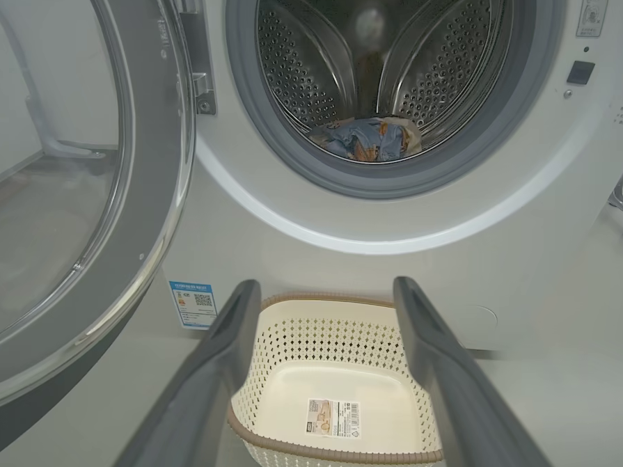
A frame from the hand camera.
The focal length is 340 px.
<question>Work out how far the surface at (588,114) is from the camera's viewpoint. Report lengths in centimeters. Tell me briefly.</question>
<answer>The surface at (588,114) sits 31.9cm from the camera.</answer>
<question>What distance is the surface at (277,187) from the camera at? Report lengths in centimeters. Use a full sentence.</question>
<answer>Along the camera's viewing axis, the surface at (277,187) is 40.5cm out.</answer>
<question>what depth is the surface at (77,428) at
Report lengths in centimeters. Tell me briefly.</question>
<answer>The scene depth at the surface at (77,428) is 46.9cm.</answer>
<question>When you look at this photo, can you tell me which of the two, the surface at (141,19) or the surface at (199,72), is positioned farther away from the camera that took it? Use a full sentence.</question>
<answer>Out of the surface at (141,19) and the surface at (199,72), the one further from the camera is the surface at (199,72).</answer>
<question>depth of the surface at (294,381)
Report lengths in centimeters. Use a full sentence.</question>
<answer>The distance between the lens and the surface at (294,381) is 51.9cm.</answer>
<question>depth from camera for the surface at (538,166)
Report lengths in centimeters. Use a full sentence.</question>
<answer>In camera coordinates, the surface at (538,166) has a depth of 36.0cm.</answer>
